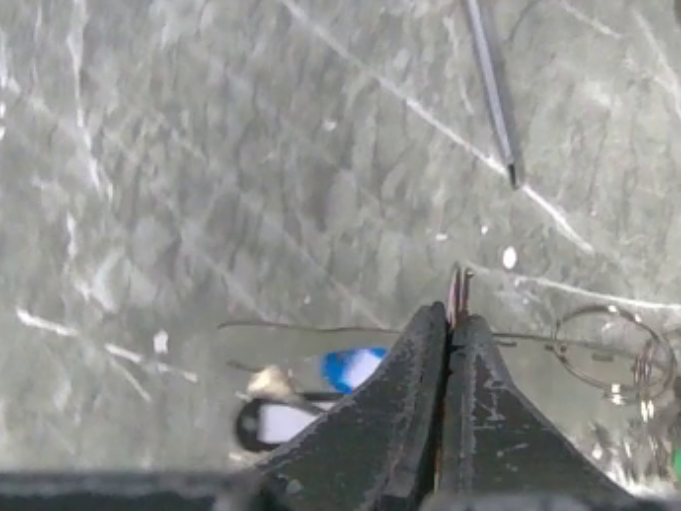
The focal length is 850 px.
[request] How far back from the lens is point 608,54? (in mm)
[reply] Roughly 343 mm.
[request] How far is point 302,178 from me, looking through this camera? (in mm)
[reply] Roughly 360 mm.
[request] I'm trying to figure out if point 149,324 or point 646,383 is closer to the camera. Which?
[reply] Point 646,383.
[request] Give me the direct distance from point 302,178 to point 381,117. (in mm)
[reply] Roughly 42 mm.
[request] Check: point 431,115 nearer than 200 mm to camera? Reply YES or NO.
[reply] NO.
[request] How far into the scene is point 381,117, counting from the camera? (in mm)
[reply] Roughly 359 mm.
